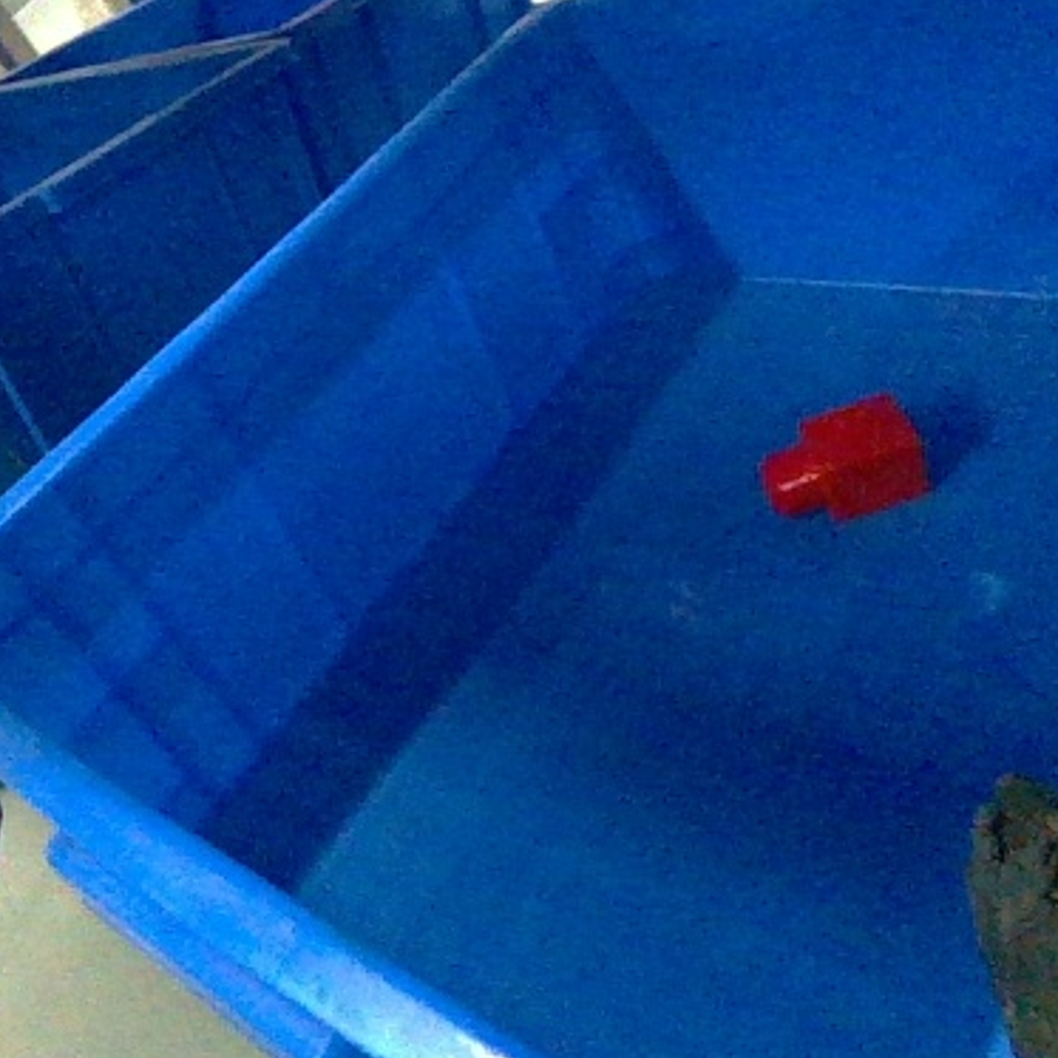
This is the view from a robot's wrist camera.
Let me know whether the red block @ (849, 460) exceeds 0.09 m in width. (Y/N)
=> N
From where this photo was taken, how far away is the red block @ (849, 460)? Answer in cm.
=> ~43.1 cm
